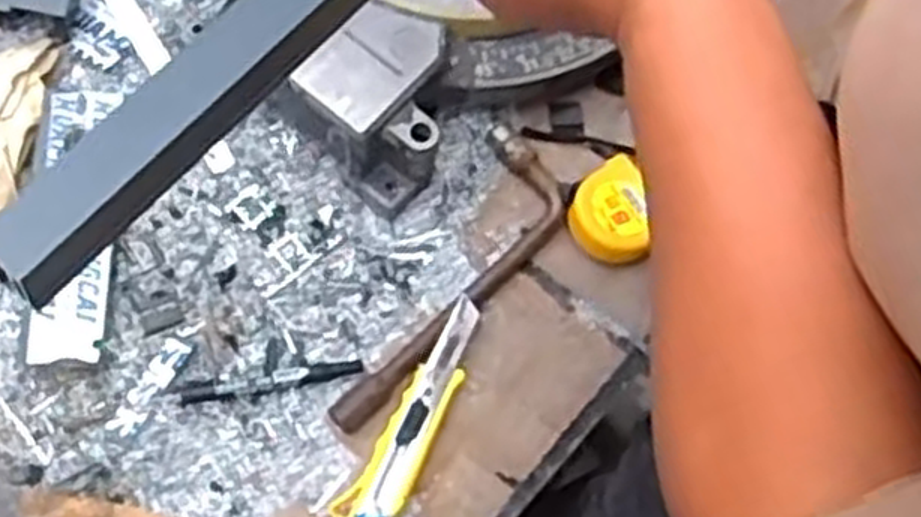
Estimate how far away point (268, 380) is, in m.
0.75
